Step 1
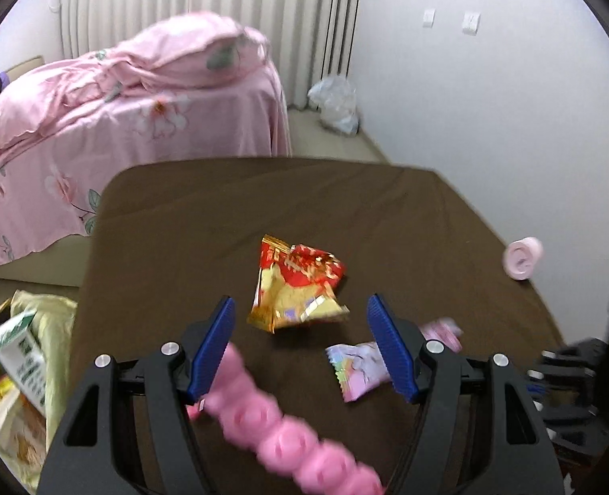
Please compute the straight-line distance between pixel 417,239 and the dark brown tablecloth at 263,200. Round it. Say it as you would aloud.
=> Seven inches
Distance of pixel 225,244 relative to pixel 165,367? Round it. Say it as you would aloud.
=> Six inches
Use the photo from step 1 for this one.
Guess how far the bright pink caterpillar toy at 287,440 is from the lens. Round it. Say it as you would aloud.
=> Four inches
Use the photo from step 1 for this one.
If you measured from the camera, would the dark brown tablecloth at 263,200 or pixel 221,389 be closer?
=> Pixel 221,389
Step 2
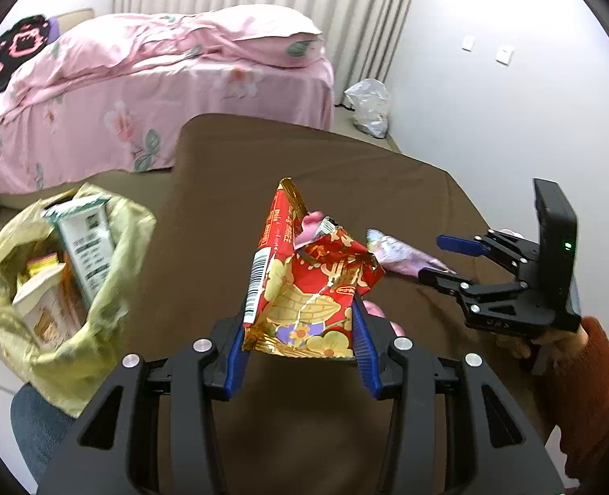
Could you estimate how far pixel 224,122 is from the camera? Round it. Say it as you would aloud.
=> Thirteen inches
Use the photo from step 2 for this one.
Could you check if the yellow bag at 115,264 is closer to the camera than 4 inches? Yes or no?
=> No
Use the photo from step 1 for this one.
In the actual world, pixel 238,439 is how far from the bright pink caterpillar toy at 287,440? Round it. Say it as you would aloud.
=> One inch
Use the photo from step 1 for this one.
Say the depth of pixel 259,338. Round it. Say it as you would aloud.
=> Six inches
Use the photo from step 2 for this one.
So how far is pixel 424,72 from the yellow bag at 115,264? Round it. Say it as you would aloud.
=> Seventy inches
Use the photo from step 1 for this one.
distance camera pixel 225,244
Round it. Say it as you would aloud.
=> Eight inches
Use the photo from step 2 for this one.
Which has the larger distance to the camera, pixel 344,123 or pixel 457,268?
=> Pixel 344,123
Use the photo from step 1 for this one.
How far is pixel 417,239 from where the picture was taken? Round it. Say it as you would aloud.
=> Ten inches
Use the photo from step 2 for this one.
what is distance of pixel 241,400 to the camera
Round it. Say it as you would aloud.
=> Five inches
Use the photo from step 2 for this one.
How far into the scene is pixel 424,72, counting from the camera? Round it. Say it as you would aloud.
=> Forty-five inches
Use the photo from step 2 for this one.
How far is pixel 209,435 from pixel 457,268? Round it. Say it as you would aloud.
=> Twelve inches
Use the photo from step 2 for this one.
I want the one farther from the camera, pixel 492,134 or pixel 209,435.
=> Pixel 492,134
